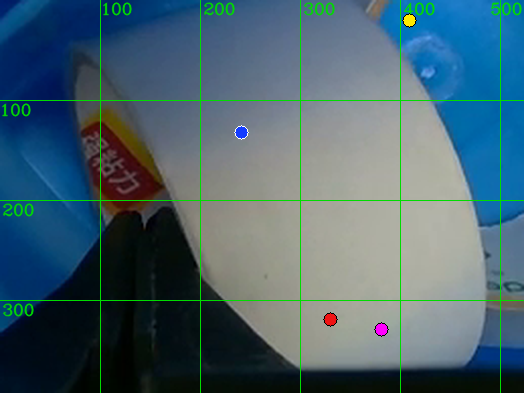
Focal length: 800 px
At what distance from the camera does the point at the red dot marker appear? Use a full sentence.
The point at the red dot marker sits 122 mm from the camera.

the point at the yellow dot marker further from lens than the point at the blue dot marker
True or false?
True.

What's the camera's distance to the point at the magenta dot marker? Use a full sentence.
The camera is separated from the point at the magenta dot marker by 126 mm.

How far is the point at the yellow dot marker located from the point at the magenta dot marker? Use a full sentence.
The vector from the point at the yellow dot marker to the point at the magenta dot marker has a length of 97 mm.

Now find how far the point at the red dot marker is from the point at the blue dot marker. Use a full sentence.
The actual distance between the point at the blue dot marker and the point at the red dot marker is close to 30 mm.

